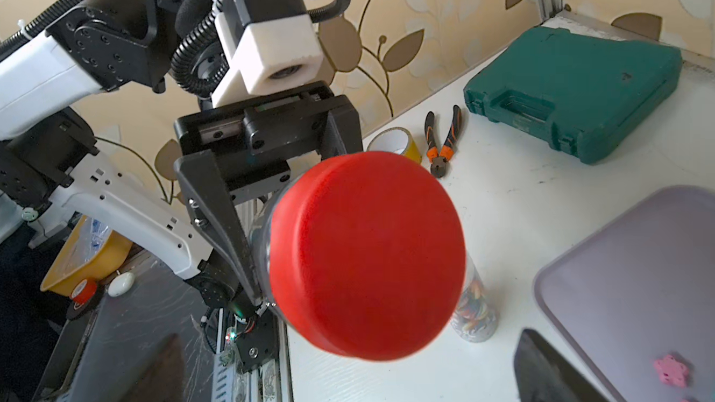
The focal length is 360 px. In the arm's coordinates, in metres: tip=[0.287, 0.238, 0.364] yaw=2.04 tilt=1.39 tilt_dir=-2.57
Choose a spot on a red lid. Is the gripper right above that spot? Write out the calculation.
Red lid: pixel (365, 254)
Going straight down, the gripper lands: below the picture
Offset right in the picture ≈ 0.010 m
Offset up in the picture ≈ 0.024 m
Picture right, in the arm's axes = (cos(yaw), sin(yaw)) = (cos(2.04), sin(2.04)) = (-0.452, 0.892)
Picture up, in the arm's axes = (-sin(yaw), cos(yaw)) = (-0.892, -0.452)
Move = offset right · picture right + offset up · picture up = 0.010 · (-0.452, 0.892) + 0.024 · (-0.892, -0.452) = (-0.026, -0.002) m
New position = tip + move = (0.287, 0.238) + (-0.026, -0.002) = (0.261, 0.236) m
Length of the move = √((-0.026)² + (-0.002)²) = 0.026 m
Lined up (within 0.02 m)? 0.026 ≥ 0.02, so no
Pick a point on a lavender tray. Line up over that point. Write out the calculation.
Lavender tray: pixel (687, 269)
Going straight down, the gripper lands: below the picture
Offset right in the picture ≈ 0.206 m
Offset up in the picture ≈ 0.170 m
Picture right, in the arm's axes = (cos(yaw), sin(yaw)) = (cos(2.04), sin(2.04)) = (-0.452, 0.892)
Picture up, in the arm's axes = (-sin(yaw), cos(yaw)) = (-0.892, -0.452)
Move = offset right · picture right + offset up · picture up = 0.206 · (-0.452, 0.892) + 0.170 · (-0.892, -0.452) = (-0.245, 0.107) m
New position = tip + move = (0.287, 0.238) + (-0.245, 0.107) = (0.042, 0.345) m
Length of the move = √((-0.245)² + 0.107²) = 0.267 m
Lined up already (within 0.02 m)? 0.267 ≥ 0.02, so no
